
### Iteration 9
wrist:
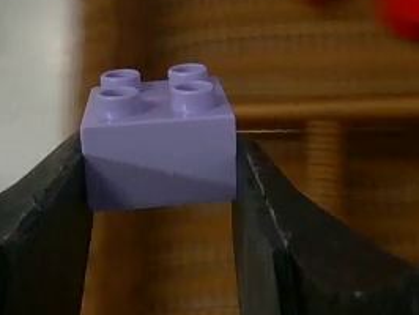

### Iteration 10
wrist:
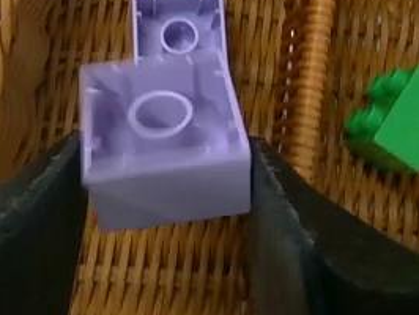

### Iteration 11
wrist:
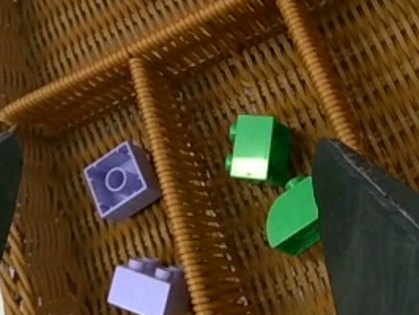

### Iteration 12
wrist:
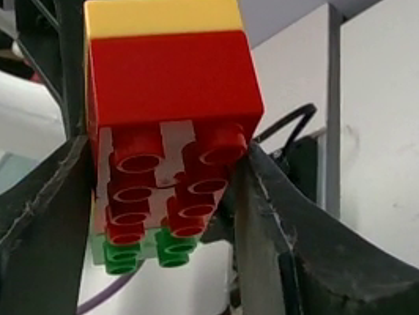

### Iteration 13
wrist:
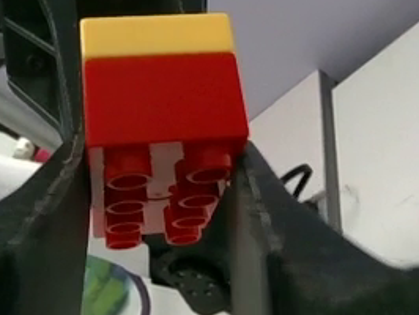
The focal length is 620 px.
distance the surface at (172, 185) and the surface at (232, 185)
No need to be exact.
Approximately 2cm.

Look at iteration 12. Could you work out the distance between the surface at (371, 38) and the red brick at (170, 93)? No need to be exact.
Roughly 56cm in a straight line.

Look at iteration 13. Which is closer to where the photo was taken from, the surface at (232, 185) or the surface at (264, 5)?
The nearer one is the surface at (232, 185).

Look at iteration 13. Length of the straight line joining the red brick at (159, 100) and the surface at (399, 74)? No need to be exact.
Roughly 52cm in a straight line.

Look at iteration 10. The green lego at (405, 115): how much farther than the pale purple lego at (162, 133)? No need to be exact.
Something like 7cm.

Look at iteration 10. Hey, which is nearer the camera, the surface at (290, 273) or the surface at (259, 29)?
That's the surface at (290, 273).

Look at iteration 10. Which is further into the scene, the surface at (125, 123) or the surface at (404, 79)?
The more distant is the surface at (404, 79).

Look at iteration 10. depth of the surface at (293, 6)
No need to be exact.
21cm.

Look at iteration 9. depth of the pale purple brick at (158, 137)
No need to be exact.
Maybe 12cm.

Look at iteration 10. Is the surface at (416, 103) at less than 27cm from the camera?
Yes.

